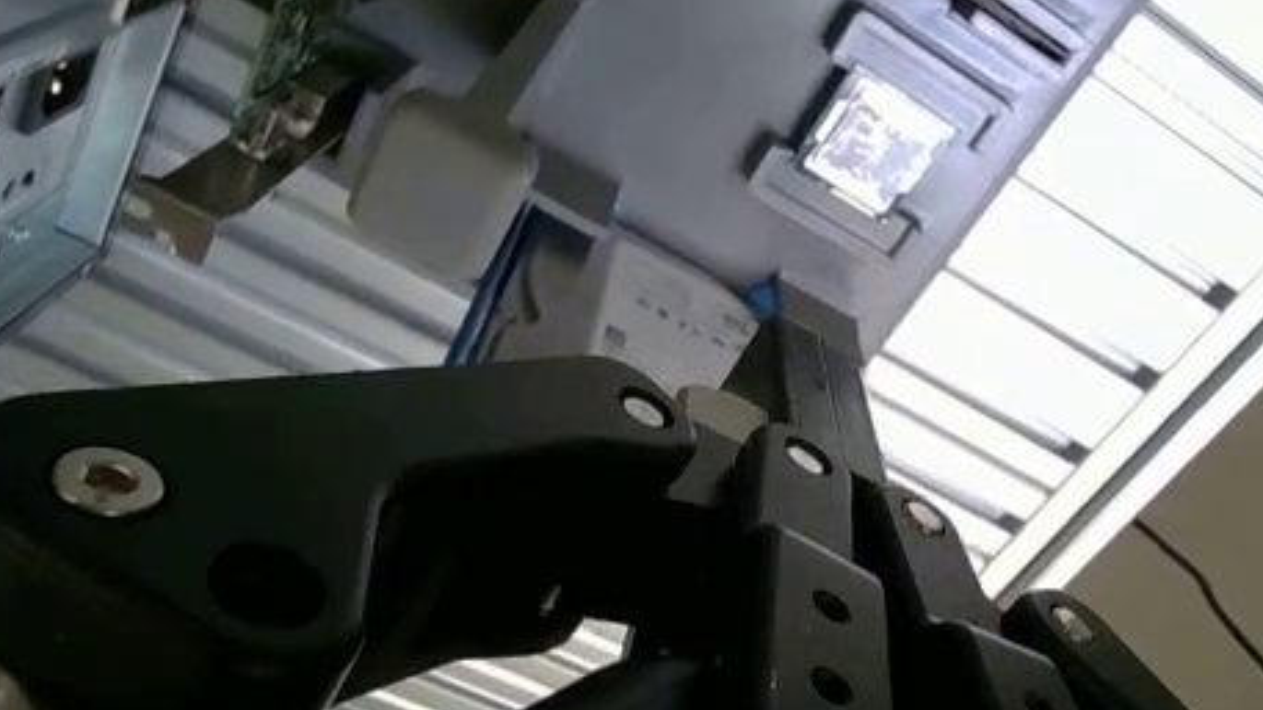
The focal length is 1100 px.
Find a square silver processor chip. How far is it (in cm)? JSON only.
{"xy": [880, 136], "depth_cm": 33.2}
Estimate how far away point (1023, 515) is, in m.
0.434
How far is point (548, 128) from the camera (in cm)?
34.0
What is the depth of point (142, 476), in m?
0.072
